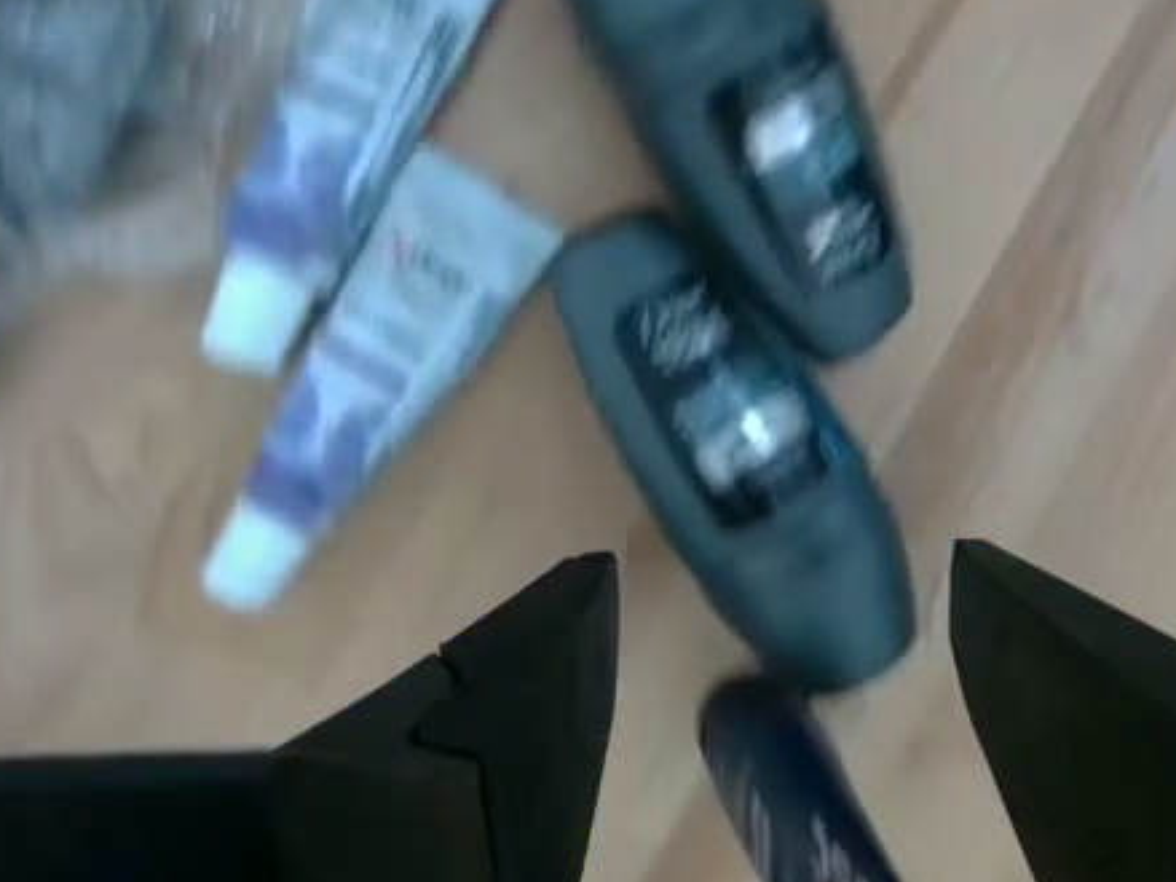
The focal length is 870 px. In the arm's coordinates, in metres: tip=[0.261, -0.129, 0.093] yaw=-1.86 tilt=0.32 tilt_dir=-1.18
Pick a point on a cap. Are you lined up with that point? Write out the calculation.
Cap: pixel (258, 553)
Going straight down, the gripper lands at: (665, 466)
Offset right in the picture: about -0.079 m
Offset up in the picture: about -0.017 m
Picture right, in the arm's axes = (cos(yaw), sin(yaw)) = (cos(-1.86), sin(-1.86)) = (-0.285, -0.958)
Picture up, in the arm's axes = (-sin(yaw), cos(yaw)) = (0.958, -0.285)
Move = offset right * picture right + offset up * picture up = -0.079 * (-0.285, -0.958) + (-0.017) * (0.958, -0.285) = (0.006, 0.081) m
Target = tip + move = (0.261, -0.129) + (0.006, 0.081) = (0.267, -0.048) m
Length of the move = sqrt(0.006^2 + 0.081^2) = 0.081 m
Lined up (within 0.02 m)? 0.081 >= 0.02, so no
